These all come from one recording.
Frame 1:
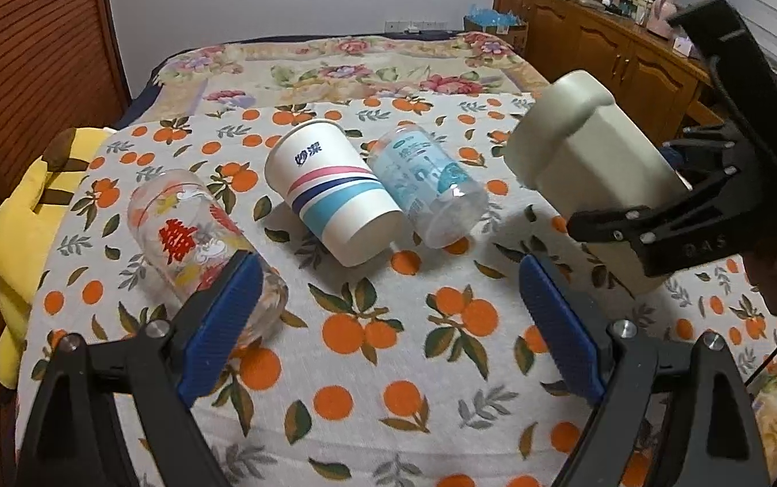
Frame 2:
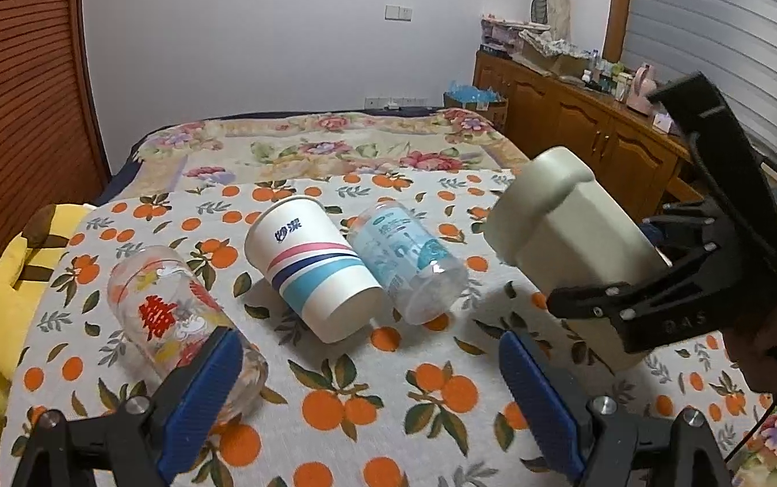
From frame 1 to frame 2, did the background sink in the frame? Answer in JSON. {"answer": "yes"}
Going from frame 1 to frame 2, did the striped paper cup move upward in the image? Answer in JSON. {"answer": "no"}
